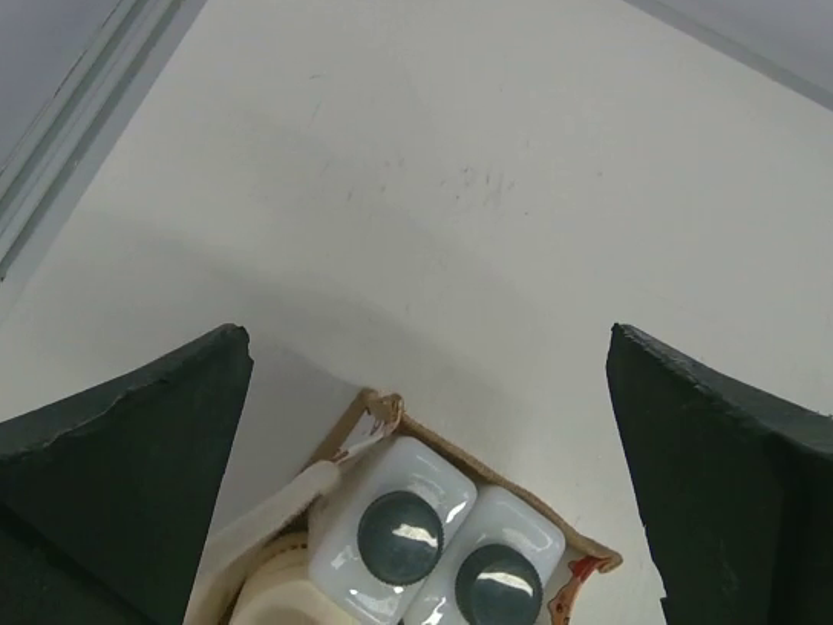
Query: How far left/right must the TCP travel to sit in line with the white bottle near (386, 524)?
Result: 1.8cm to the left.
